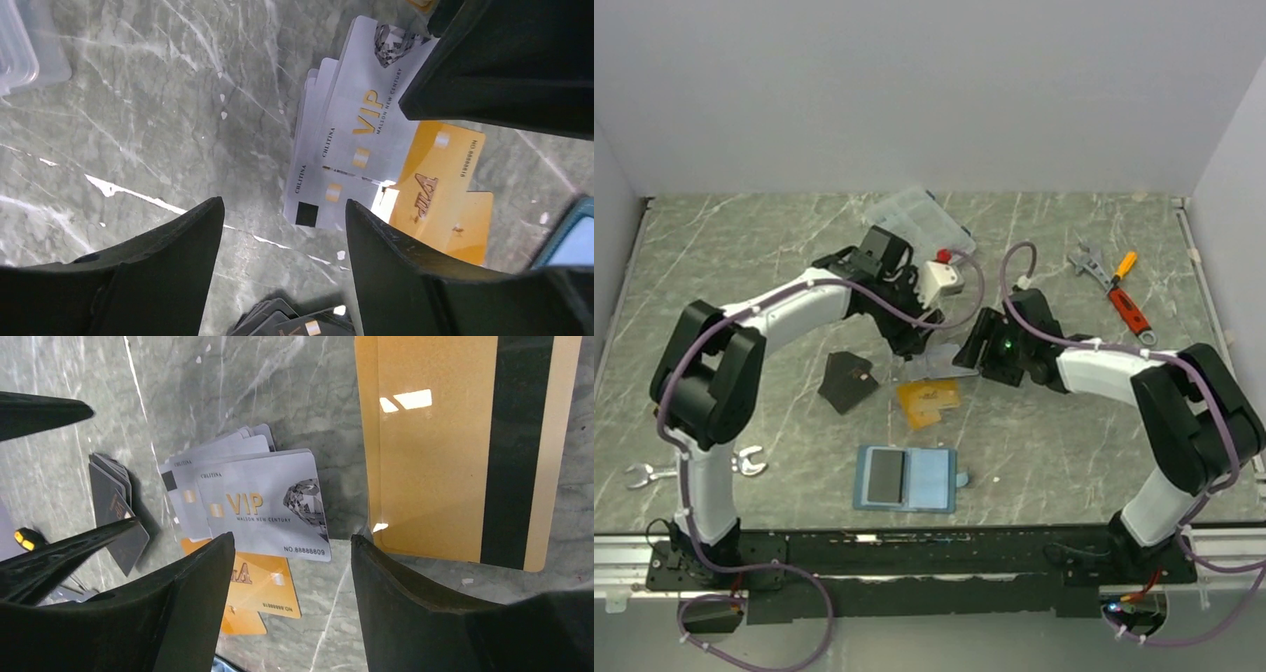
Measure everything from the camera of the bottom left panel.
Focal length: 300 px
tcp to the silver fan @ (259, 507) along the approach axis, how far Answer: 2 cm
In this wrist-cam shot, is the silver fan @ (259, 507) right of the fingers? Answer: nope
